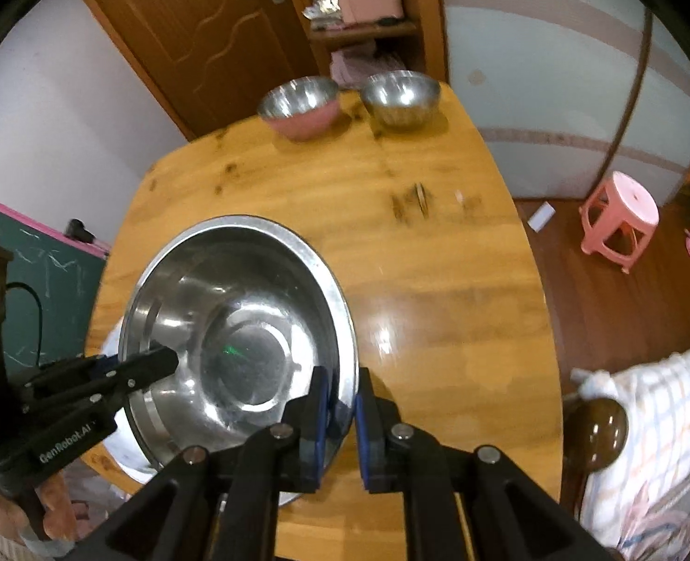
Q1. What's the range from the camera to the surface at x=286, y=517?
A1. around 182 mm

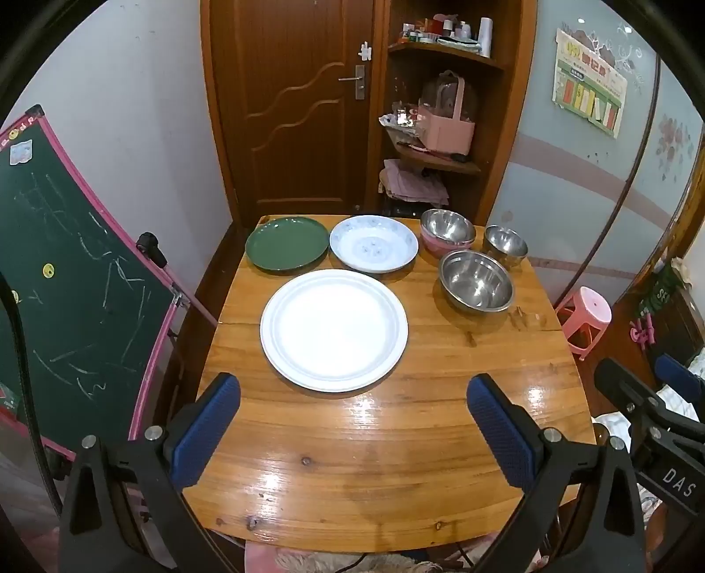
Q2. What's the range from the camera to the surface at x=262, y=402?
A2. around 348 mm

